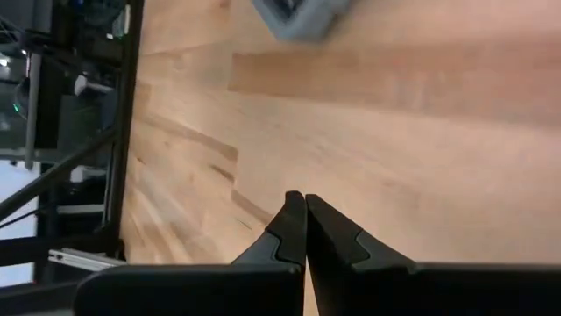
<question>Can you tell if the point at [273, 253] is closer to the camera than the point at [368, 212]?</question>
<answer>yes</answer>
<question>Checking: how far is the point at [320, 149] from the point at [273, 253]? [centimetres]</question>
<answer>10.4cm</answer>
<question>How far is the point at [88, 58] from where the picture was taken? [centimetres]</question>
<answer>47.5cm</answer>
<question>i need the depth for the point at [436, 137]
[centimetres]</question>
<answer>11.3cm</answer>
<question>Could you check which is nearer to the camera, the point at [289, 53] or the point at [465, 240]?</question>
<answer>the point at [465, 240]</answer>
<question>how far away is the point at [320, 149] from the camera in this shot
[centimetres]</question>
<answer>16.0cm</answer>
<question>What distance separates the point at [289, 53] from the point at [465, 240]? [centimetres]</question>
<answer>14.1cm</answer>
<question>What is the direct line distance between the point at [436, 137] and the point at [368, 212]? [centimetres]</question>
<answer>4.5cm</answer>
